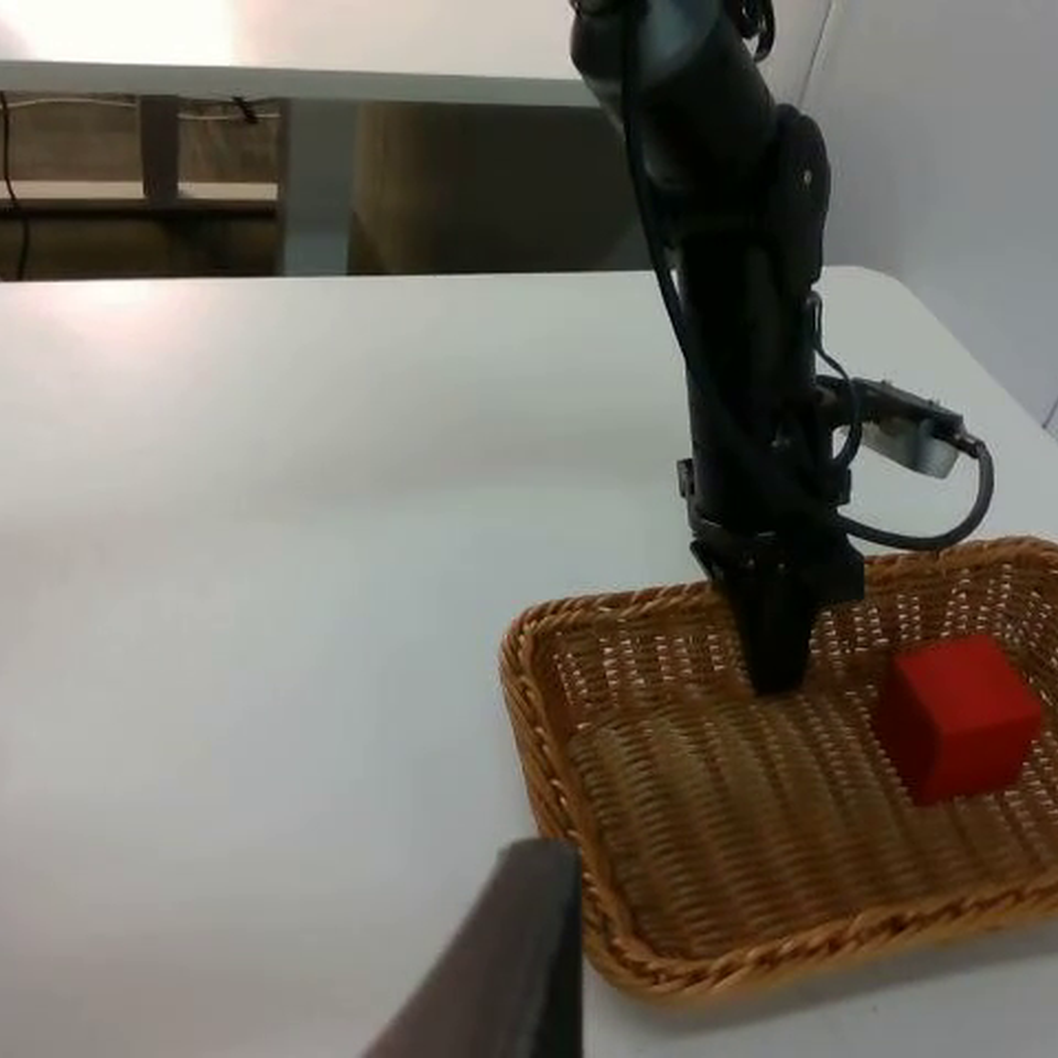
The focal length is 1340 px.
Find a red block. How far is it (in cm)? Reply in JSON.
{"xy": [957, 721], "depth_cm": 59.3}
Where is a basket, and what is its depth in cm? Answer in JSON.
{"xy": [757, 847], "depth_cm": 58.6}
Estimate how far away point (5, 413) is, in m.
0.710
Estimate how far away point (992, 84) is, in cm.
92.7
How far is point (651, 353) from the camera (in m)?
0.892
